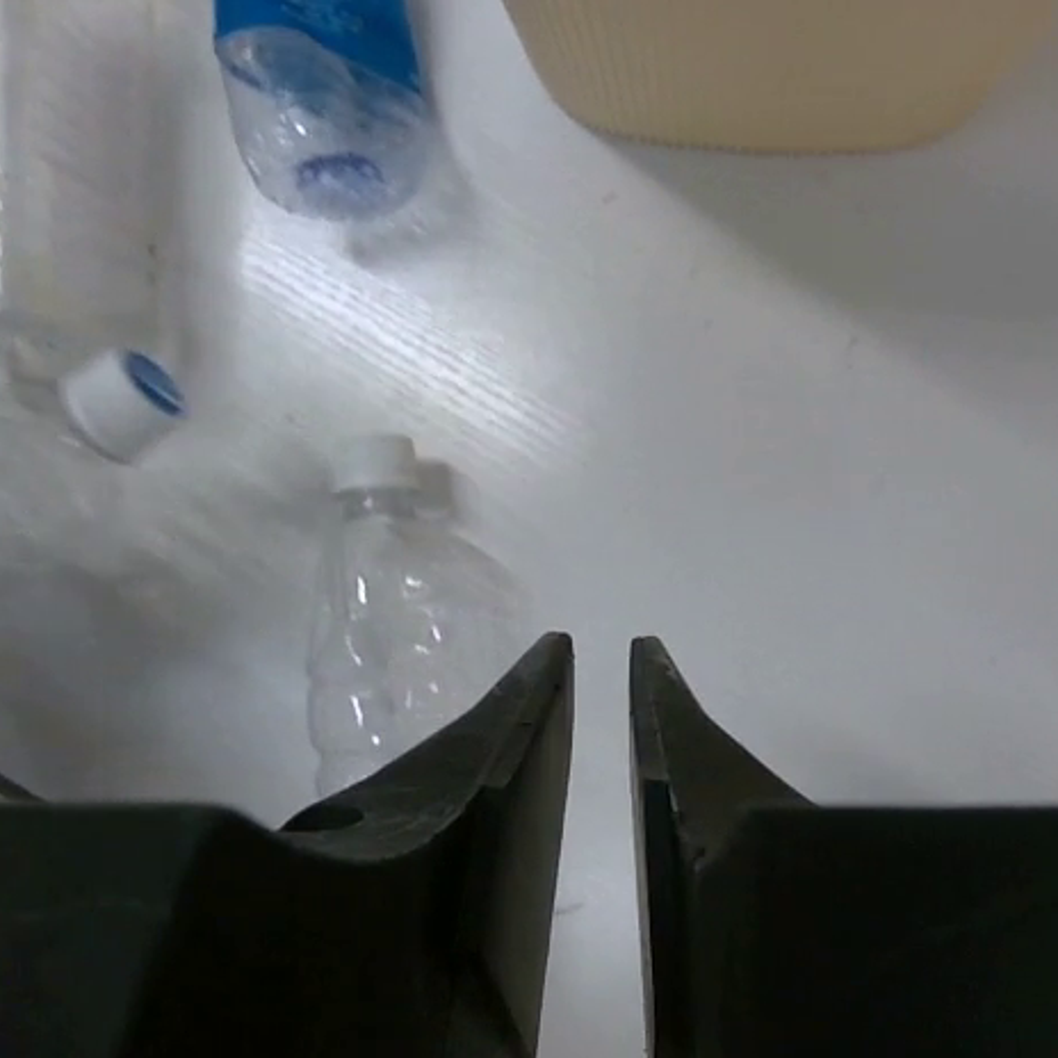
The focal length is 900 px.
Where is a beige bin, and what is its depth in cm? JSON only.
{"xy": [717, 74], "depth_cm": 29.6}
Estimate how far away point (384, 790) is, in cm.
8.3
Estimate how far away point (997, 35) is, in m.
0.274
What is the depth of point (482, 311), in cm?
36.9
